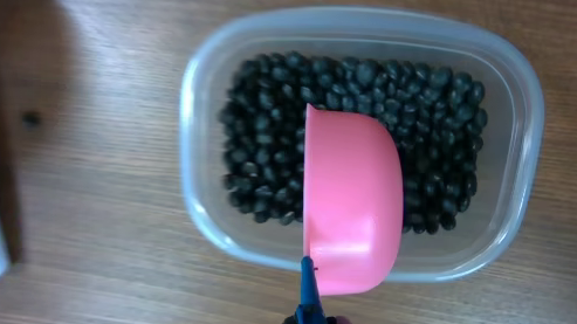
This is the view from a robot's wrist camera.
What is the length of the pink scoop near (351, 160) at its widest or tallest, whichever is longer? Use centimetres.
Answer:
6.6 centimetres
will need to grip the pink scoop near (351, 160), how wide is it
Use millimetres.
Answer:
35 millimetres
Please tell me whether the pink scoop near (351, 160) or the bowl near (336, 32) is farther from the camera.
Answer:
the bowl
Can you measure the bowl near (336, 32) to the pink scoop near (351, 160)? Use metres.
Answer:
0.068 metres
